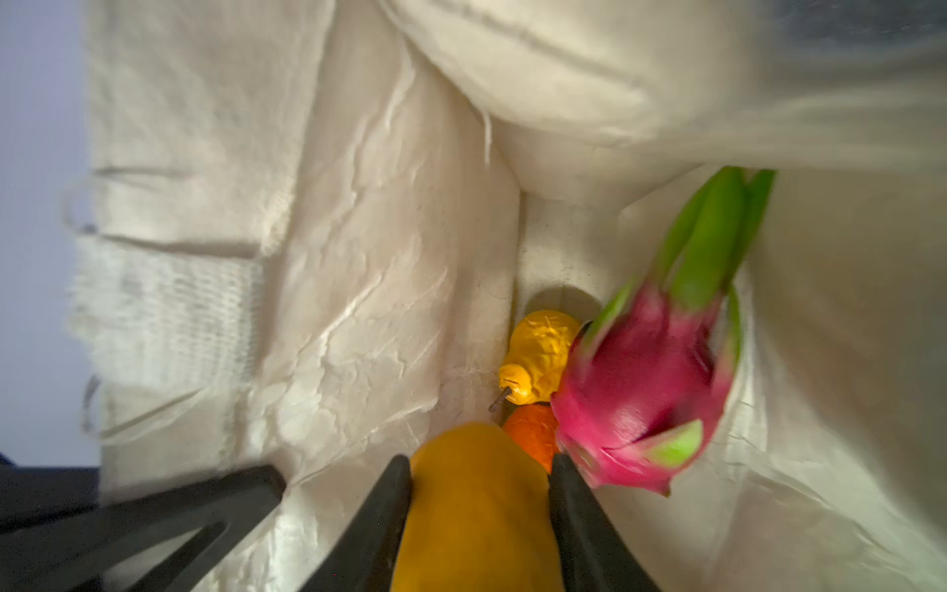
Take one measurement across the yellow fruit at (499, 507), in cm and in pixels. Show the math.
Physical span ≈ 3.5 cm
Endpoints: (410, 507), (548, 507)
Span in pixels = 548 - 410 = 138 px
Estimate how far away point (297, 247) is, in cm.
8.6
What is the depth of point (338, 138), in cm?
7.9
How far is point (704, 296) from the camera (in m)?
0.164
